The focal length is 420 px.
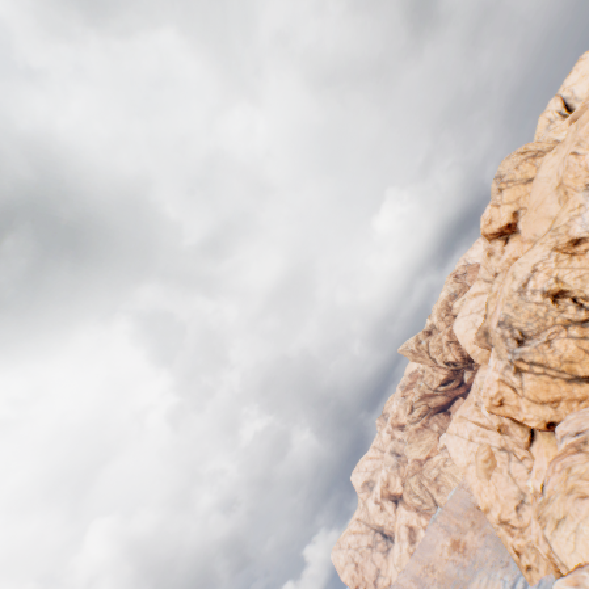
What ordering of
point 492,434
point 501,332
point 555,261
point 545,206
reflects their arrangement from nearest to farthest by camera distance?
1. point 555,261
2. point 501,332
3. point 545,206
4. point 492,434

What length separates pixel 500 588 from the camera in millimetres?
65625

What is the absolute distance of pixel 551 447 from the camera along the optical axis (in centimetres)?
4808

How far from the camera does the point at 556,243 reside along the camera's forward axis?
151 feet

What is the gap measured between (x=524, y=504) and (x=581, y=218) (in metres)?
44.8

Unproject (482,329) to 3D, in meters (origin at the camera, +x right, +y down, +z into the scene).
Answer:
(29.51, 5.72, 63.61)

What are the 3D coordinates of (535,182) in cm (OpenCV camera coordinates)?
(3257, -1455, 5567)

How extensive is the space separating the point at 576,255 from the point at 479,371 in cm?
2689

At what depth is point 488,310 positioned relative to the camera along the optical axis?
209 feet

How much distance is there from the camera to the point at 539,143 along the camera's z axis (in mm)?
67279

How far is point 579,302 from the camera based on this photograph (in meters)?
41.9

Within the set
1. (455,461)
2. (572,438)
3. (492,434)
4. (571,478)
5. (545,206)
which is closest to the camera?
(571,478)

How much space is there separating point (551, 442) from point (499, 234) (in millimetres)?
33152

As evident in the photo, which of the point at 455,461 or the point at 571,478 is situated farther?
the point at 455,461

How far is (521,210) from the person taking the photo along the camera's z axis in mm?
62751

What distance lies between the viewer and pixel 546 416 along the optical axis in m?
45.5

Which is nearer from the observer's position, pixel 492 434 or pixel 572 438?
pixel 572 438

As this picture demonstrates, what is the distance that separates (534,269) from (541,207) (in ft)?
41.4

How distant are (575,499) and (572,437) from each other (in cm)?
839

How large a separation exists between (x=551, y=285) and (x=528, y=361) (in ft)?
28.0

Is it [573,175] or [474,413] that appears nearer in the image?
[573,175]

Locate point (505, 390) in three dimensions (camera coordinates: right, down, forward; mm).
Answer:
(25983, 11760, 49384)

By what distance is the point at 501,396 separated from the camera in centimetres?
5024
